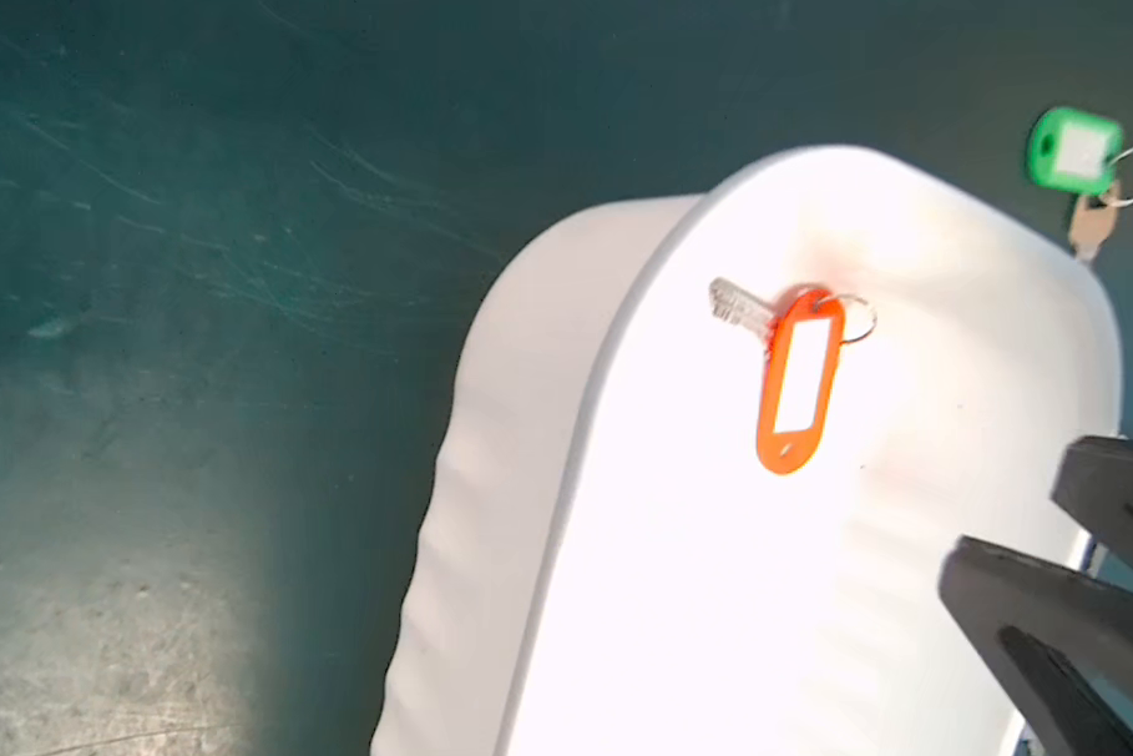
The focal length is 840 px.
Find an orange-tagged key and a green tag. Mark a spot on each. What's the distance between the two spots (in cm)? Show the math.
Orange-tagged key: pixel (805, 344), depth ≈ 22.1 cm
Green tag: pixel (1071, 157), depth ≈ 26.2 cm
Gap in the image plane ≈ 11.4 cm
Depth gap = 26.2 - 22.1 = 4.1 cm
Straight-line distance = sqrt(gap in the image plane^2 + depth gap^2) = sqrt(11.4^2 + 4.1^2) = 12.1 cm
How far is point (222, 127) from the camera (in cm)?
14.5
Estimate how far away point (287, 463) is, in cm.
16.7
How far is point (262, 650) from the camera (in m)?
0.176
